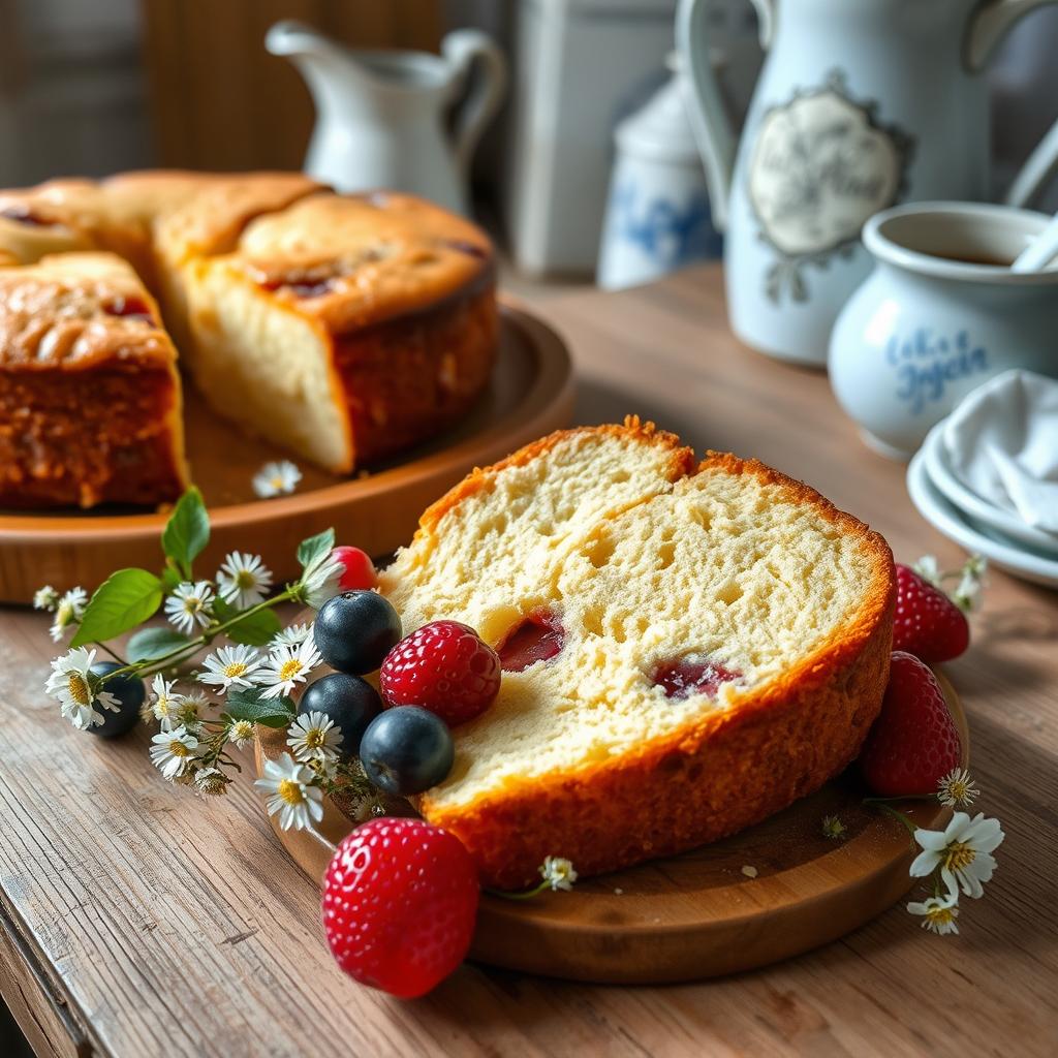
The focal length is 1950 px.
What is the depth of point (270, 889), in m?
0.457
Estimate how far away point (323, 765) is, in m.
0.448
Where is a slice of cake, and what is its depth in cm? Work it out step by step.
Location: (648, 645)
Endpoints: (453, 734), (893, 581)
Apparent size = sqrt((893 - 453)^2 + (734 - 581)^2) = 466 px
Physical size: about 11.1 cm
Distance = focal length * physical size / apparent size = 1950 * 11.1 / 466 = 46.4 cm
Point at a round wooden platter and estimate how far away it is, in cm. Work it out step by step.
Location: (691, 890)
Endpoints: (315, 879), (908, 874)
Apparent size = sqrt((908 - 315)^2 + (879 - 874)^2) = 593 px
Physical size: about 13.2 cm
Distance = focal length * physical size / apparent size = 1950 * 13.2 / 593 = 43.4 cm
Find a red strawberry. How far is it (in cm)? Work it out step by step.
Location: (399, 906)
Endpoints: (397, 995), (403, 819)
Apparent size = sqrt((403 - 397)^2 + (995 - 819)^2) = 176 px
Physical size: about 3.7 cm
Distance = focal length * physical size / apparent size = 1950 * 3.7 / 176 = 41.0 cm
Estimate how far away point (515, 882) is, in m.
0.433
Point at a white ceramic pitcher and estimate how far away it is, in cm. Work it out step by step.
Location: (396, 112)
Endpoints: (265, 43), (483, 130)
Apparent size = sqrt((483 - 265)^2 + (130 - 43)^2) = 235 px
Physical size: about 11.9 cm
Distance = focal length * physical size / apparent size = 1950 * 11.9 / 235 = 98.7 cm
